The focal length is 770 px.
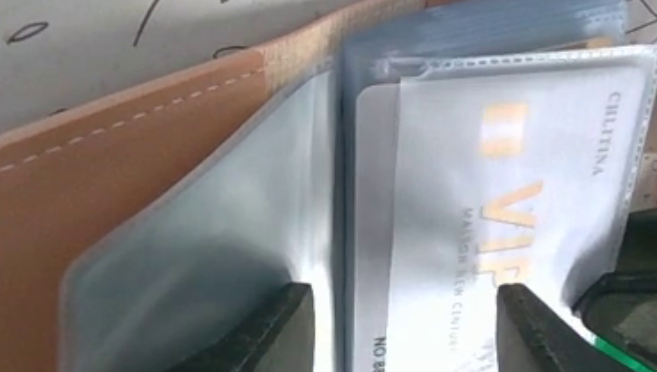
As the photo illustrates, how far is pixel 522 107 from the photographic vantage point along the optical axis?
138 mm

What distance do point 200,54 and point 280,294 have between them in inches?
1.72

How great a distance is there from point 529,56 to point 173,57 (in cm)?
6.1

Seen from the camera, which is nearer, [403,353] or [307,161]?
[307,161]

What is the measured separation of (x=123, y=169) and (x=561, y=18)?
0.085 metres

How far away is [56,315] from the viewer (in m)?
0.107

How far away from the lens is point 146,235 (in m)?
0.111

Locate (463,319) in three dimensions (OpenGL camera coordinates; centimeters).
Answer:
(3.0, -2.9, -16.6)

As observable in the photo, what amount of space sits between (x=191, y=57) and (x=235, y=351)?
4.6 centimetres

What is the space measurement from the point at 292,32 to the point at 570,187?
0.068 m

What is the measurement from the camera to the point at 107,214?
0.107 m

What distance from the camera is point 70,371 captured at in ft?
0.360

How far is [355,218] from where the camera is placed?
141mm

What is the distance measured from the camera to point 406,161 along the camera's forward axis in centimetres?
13.7

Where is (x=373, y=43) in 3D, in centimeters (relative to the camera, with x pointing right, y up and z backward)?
(0.8, 2.4, -13.0)

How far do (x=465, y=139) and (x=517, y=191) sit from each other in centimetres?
1.9

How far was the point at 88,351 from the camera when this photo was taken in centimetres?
11.0

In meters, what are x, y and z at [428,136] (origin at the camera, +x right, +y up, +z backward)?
(0.018, 0.009, -0.135)

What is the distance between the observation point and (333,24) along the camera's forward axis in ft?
0.422
